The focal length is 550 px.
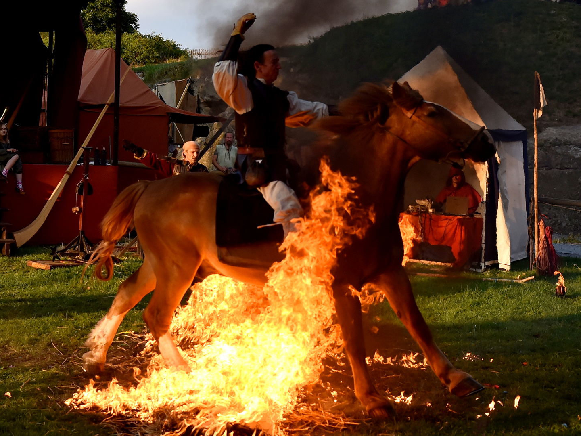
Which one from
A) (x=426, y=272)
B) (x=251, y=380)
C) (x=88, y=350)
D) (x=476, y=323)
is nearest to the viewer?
(x=251, y=380)

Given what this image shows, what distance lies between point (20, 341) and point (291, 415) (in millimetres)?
3187

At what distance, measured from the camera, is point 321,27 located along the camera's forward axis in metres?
5.68

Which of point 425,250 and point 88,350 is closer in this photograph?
point 88,350

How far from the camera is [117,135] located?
11.5m

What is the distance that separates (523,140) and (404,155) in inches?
331

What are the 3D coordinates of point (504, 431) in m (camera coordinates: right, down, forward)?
(1.42, 1.42, 3.67)

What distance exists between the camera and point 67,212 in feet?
38.5

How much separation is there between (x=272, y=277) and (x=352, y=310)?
0.63m

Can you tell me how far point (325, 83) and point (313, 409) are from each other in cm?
431

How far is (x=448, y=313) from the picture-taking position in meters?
6.97

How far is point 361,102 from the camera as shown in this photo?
4.02 meters

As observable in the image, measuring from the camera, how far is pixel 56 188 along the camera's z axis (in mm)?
11220

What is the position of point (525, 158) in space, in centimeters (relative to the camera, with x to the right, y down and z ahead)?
(486, -122, 1144)

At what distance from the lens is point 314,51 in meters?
6.03

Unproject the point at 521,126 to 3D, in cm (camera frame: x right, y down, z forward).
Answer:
(462, -182, 1107)

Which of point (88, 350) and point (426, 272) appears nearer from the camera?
point (88, 350)

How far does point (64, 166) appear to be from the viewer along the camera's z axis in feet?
38.9

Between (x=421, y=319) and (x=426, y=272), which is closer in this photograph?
(x=421, y=319)

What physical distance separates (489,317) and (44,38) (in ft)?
146

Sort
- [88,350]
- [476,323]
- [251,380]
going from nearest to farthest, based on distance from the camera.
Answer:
[251,380] → [88,350] → [476,323]

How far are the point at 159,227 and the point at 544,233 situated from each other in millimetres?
7695

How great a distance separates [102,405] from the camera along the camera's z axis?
4.00 m
